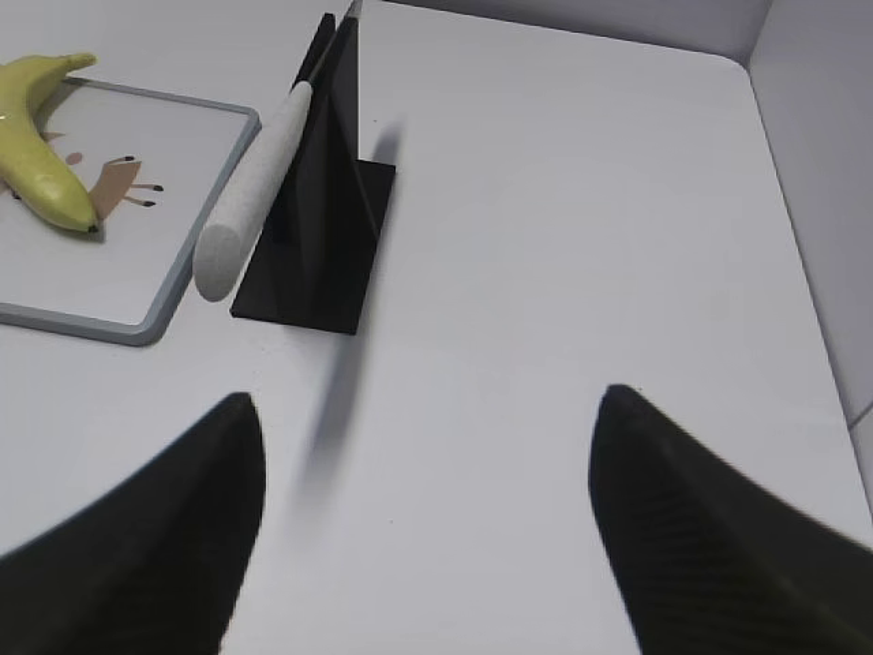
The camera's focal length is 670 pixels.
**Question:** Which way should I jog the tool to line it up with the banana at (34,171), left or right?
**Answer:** left

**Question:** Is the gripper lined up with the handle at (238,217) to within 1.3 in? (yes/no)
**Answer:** no

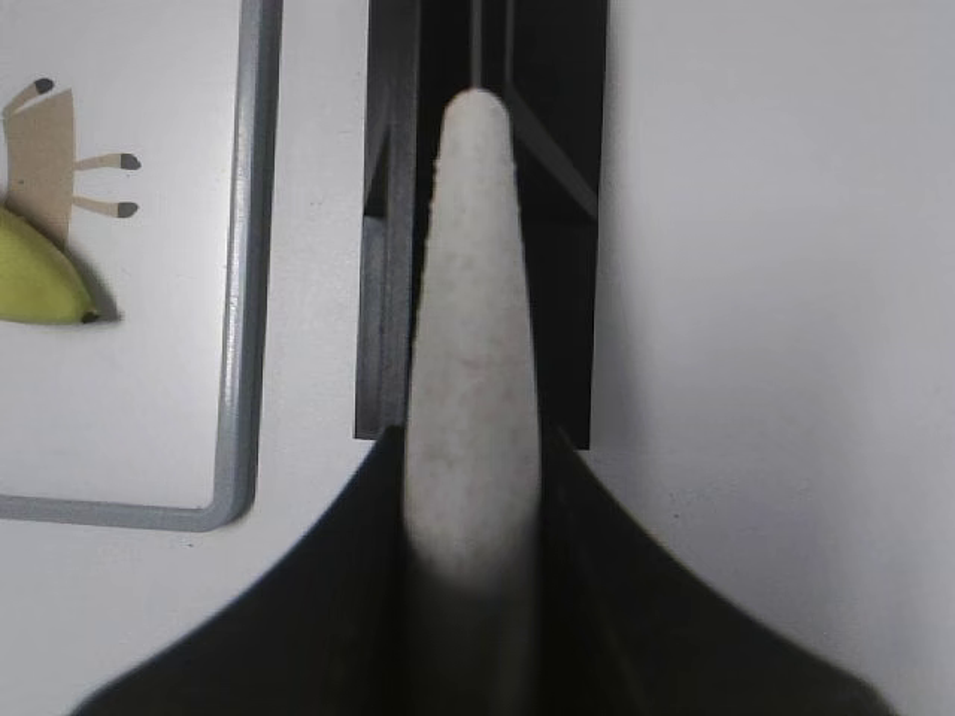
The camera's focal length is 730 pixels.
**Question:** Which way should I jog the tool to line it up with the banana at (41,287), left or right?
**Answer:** left

